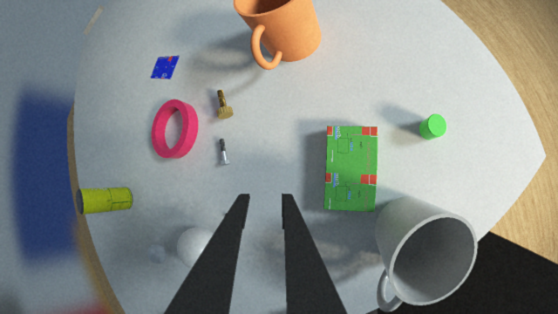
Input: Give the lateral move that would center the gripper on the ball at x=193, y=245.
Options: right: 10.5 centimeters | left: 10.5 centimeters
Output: left: 10.5 centimeters
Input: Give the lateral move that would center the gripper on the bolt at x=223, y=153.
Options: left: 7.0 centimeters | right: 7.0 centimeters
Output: left: 7.0 centimeters
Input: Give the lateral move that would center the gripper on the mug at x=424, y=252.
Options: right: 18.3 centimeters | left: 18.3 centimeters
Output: right: 18.3 centimeters
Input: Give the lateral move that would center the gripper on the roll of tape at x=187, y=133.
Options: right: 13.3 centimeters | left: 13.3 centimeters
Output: left: 13.3 centimeters
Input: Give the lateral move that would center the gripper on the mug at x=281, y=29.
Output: right: 1.2 centimeters
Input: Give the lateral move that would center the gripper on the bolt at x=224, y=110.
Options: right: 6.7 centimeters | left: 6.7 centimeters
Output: left: 6.7 centimeters
